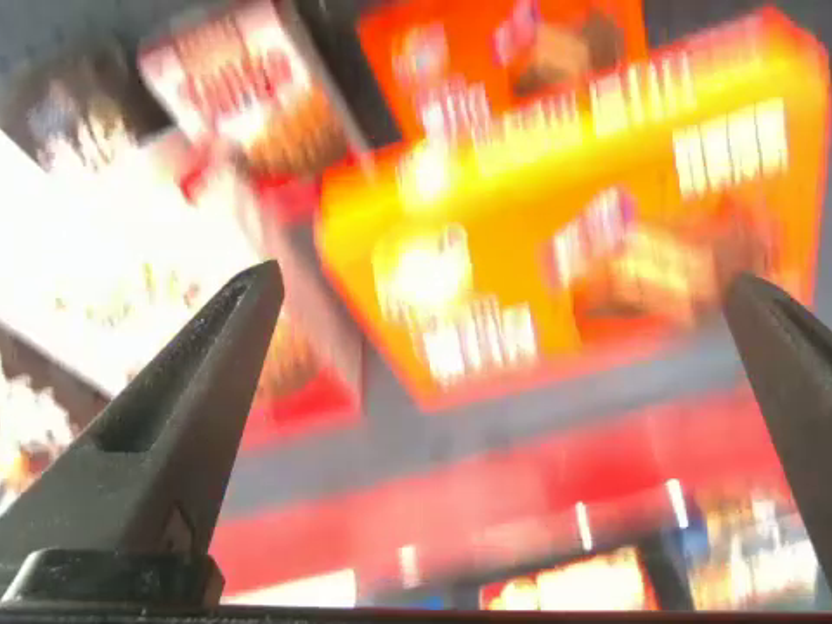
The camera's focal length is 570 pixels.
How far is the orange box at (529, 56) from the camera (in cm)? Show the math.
Actual size ≈ 17.7 cm
Opposite edges: (375, 73), (644, 45)
Size in pixels = √((644 − 375)² + (73 − 45)²) = 270 px
Depth = focal length × actual size ÷ size in pixels = 570 × 17.7 ÷ 270 = 37.4 cm
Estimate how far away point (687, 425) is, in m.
0.218
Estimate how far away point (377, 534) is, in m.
0.246
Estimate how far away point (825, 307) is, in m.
0.227
